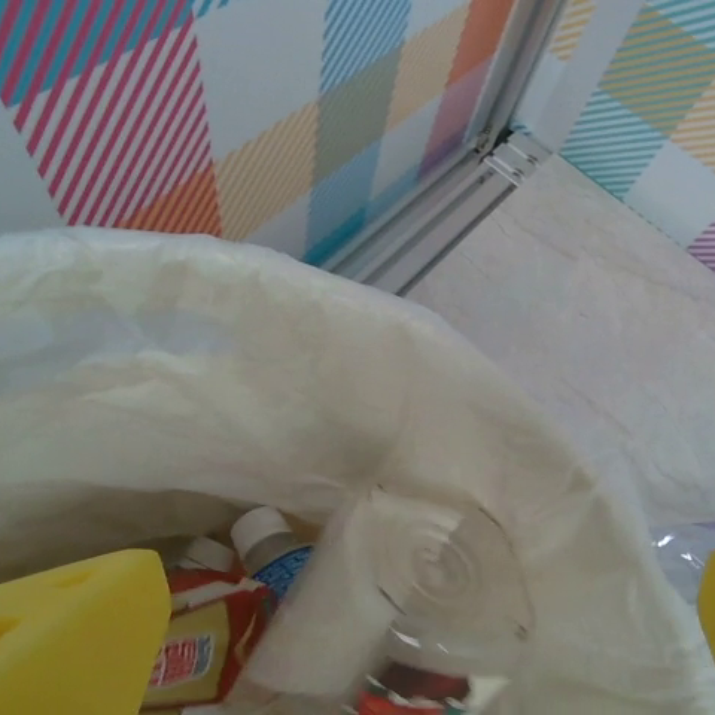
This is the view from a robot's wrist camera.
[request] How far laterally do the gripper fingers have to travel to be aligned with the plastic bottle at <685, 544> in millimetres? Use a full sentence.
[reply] With respect to the gripper tips, the lateral displacement of the plastic bottle at <685, 544> is 205mm right.
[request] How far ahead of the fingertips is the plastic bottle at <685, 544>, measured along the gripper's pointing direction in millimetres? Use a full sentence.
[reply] The approach depth from the fingertips to the plastic bottle at <685, 544> is about 283mm.
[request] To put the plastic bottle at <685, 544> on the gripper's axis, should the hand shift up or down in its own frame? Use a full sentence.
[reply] In the gripper's frame, the vertical direction toward the plastic bottle at <685, 544> is down.
